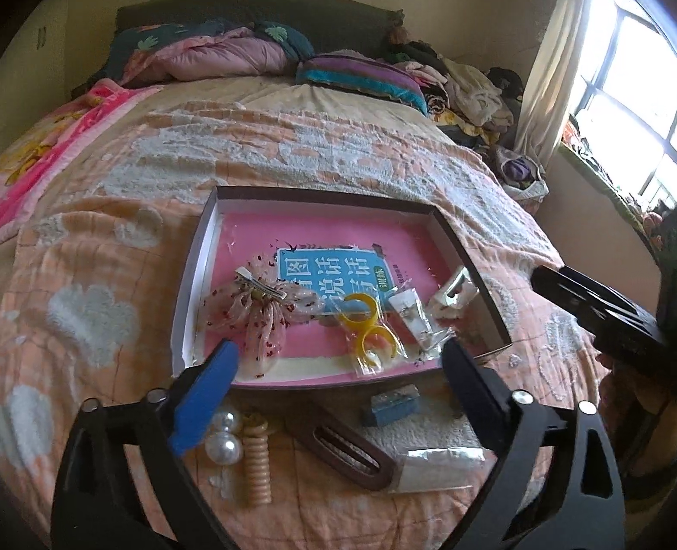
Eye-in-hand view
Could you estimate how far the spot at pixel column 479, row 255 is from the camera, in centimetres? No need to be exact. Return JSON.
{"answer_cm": 37}

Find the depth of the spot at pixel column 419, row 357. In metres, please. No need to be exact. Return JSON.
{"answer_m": 0.24}

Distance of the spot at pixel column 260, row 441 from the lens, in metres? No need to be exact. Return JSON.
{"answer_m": 0.15}

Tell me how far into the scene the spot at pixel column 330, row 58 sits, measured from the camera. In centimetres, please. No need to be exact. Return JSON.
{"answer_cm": 88}

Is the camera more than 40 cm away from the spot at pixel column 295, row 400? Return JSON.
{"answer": false}

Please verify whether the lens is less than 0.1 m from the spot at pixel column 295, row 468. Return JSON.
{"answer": false}

